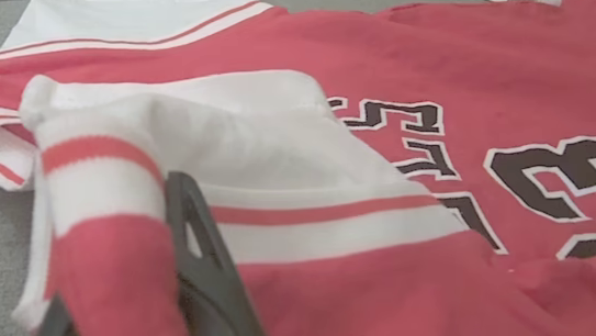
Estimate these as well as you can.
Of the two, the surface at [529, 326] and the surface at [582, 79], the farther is the surface at [582, 79].
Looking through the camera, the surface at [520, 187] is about 23.6 centimeters away.
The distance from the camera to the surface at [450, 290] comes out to 14.5 centimeters.
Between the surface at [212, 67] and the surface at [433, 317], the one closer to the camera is the surface at [433, 317].
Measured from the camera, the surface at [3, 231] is 16.5 centimeters away.
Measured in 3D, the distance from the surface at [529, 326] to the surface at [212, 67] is 15.3 centimeters.
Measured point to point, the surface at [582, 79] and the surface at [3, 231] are 27.2 centimeters apart.
